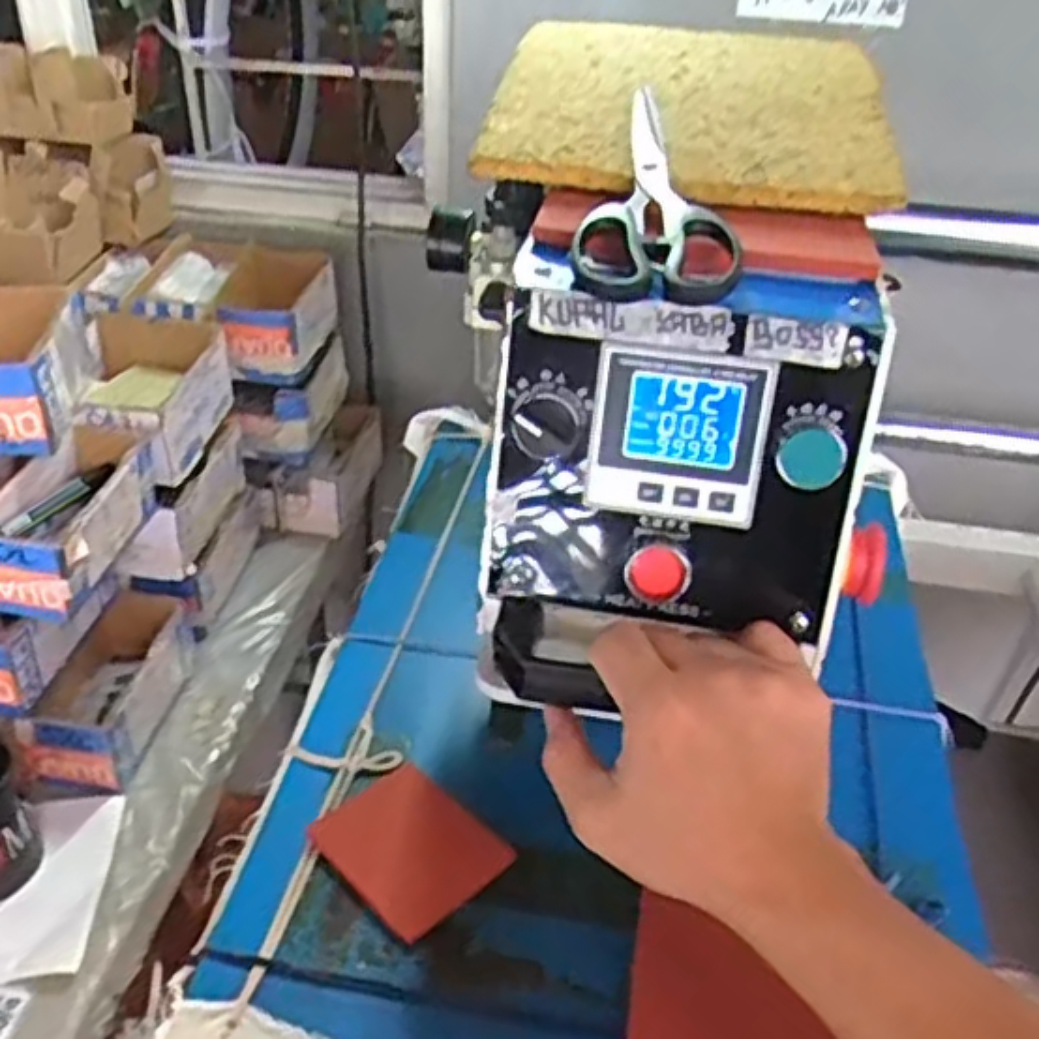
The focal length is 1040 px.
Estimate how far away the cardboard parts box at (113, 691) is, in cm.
87.0
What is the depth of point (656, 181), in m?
0.469
